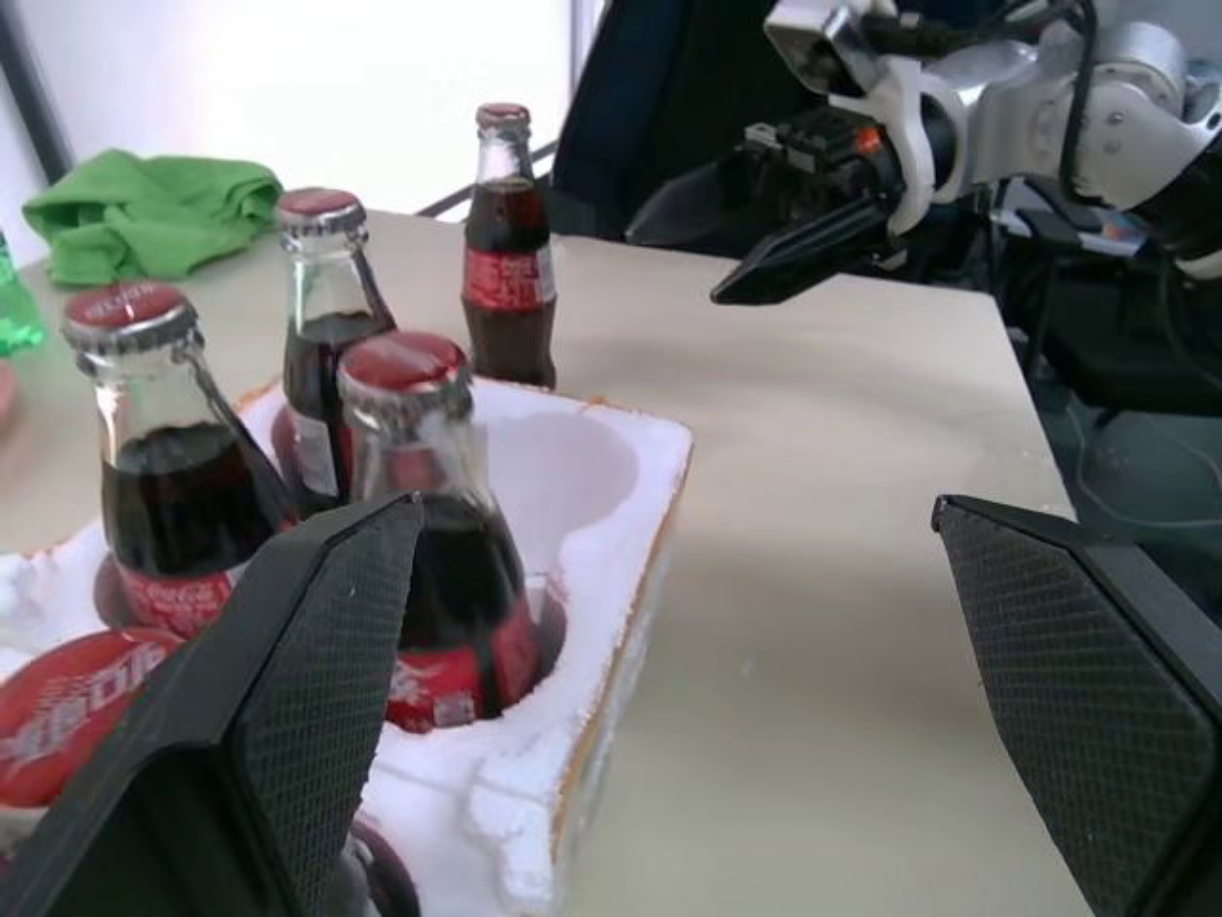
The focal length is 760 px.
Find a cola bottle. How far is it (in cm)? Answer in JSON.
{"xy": [506, 262], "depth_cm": 41.9}
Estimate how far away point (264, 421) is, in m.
0.283
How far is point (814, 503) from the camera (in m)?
0.411
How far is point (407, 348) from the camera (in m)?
0.174
